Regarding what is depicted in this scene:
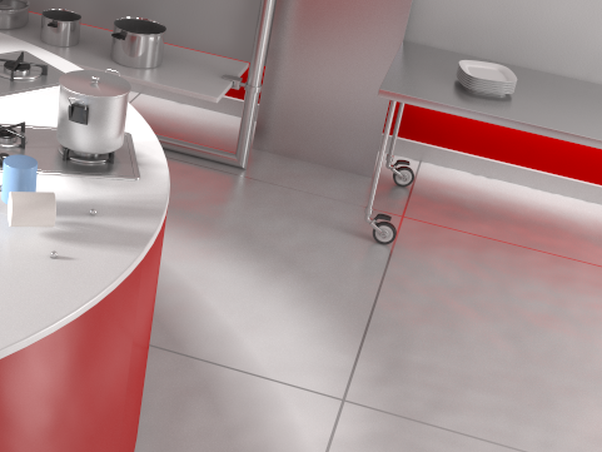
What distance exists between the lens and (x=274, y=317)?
13.4ft

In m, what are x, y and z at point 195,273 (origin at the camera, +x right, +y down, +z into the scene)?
(-0.40, 0.18, 4.25)

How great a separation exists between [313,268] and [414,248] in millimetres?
538

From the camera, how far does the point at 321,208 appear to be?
4.95 m

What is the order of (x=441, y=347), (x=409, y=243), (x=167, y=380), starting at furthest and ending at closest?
(x=409, y=243) > (x=441, y=347) > (x=167, y=380)

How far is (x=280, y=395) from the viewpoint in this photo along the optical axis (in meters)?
3.65

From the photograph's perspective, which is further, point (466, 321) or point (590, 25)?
point (590, 25)

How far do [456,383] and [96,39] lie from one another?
2.44m

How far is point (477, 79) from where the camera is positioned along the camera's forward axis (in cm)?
455

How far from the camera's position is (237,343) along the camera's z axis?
3872 millimetres

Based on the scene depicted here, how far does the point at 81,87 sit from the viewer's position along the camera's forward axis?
2824mm

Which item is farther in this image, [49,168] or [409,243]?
[409,243]

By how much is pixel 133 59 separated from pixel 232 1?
1.95 ft

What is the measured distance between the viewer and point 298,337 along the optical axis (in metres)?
3.98

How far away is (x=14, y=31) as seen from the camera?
5088 mm

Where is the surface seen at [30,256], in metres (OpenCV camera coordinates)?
(-0.60, 0.07, 2.44)

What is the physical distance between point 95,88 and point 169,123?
8.81 ft

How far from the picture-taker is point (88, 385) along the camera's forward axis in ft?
8.03

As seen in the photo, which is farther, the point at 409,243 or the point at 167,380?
the point at 409,243

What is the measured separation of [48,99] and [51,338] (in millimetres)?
1202

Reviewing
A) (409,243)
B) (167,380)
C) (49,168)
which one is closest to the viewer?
(49,168)

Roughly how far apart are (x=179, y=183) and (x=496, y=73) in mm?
1440

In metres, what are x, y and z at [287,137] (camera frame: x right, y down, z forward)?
(-0.07, -0.43, 5.34)
